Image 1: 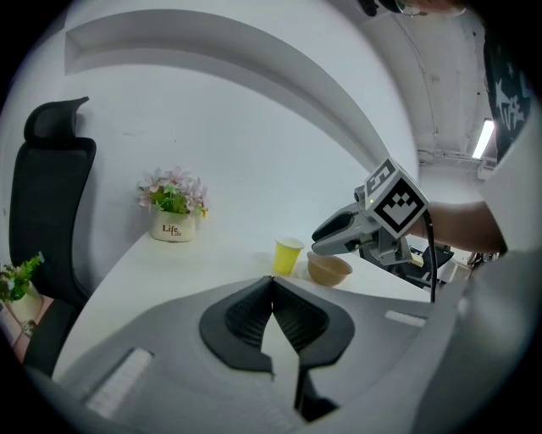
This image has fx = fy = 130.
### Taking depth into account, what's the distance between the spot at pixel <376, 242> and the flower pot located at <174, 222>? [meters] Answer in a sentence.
As the crow flies, the spot at pixel <376, 242> to the flower pot located at <174, 222> is 0.431 m.

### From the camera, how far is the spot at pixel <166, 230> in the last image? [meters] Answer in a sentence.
The spot at pixel <166, 230> in the last image lies at roughly 0.278 m from the camera.

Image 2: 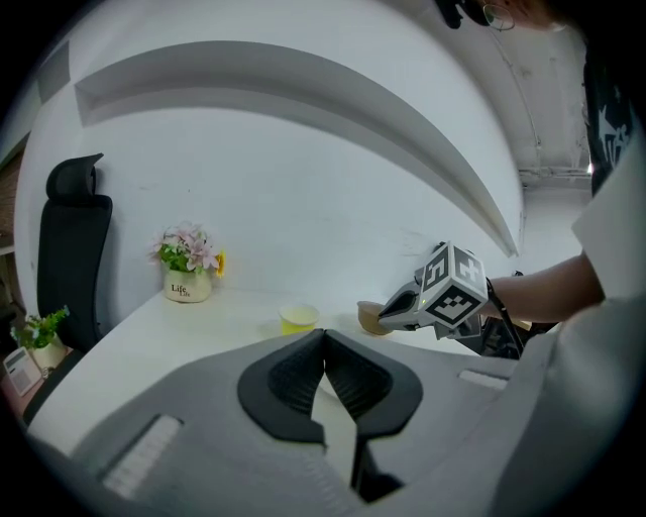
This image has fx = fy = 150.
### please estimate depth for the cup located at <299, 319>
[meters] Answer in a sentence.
The distance between the lens and the cup located at <299, 319> is 0.253 m.

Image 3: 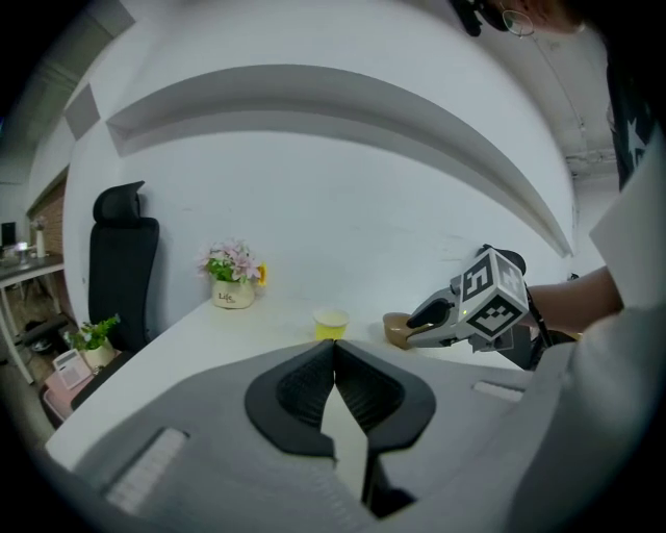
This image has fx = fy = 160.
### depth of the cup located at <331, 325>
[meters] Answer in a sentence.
The camera sees the cup located at <331, 325> at a depth of 0.271 m.

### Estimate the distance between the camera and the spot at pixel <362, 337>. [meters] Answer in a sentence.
In camera coordinates, the spot at pixel <362, 337> has a depth of 0.361 m.

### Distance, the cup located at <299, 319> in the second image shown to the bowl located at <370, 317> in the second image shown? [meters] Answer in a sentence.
A straight line from the cup located at <299, 319> in the second image shown to the bowl located at <370, 317> in the second image shown would be 0.161 m long.

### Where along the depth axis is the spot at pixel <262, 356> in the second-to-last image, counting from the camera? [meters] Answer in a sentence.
Relative to the camera, the spot at pixel <262, 356> in the second-to-last image sits at a depth of 0.068 m.

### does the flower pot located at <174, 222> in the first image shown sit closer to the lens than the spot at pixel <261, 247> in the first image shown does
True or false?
True

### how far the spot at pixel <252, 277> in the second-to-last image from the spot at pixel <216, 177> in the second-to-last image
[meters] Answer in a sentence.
A string stretched from the spot at pixel <252, 277> in the second-to-last image to the spot at pixel <216, 177> in the second-to-last image would measure 0.330 m.

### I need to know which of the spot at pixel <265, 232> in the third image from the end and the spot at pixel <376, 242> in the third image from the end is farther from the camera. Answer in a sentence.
Comparing the spot at pixel <376, 242> in the third image from the end and the spot at pixel <265, 232> in the third image from the end, the more distant object is the spot at pixel <265, 232> in the third image from the end.

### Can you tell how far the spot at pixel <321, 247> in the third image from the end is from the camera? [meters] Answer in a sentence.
Measured from the camera, the spot at pixel <321, 247> in the third image from the end is 0.225 m away.

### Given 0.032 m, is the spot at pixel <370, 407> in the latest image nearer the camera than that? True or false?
False

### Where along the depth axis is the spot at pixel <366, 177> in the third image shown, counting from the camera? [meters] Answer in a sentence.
Measured from the camera, the spot at pixel <366, 177> in the third image shown is 0.503 m away.

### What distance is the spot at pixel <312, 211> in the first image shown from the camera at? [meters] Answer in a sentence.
The spot at pixel <312, 211> in the first image shown sits 0.672 m from the camera.

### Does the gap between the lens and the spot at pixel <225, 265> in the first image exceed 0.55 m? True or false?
False

